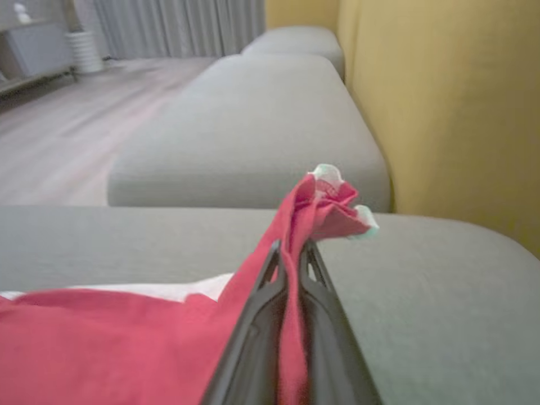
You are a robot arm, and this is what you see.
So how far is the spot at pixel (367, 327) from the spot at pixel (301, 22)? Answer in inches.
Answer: 105.8 inches.
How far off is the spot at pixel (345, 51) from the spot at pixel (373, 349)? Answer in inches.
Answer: 65.9 inches.
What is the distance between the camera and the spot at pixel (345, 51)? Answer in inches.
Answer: 60.8 inches.
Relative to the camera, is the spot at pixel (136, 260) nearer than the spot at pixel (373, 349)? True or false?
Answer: False.
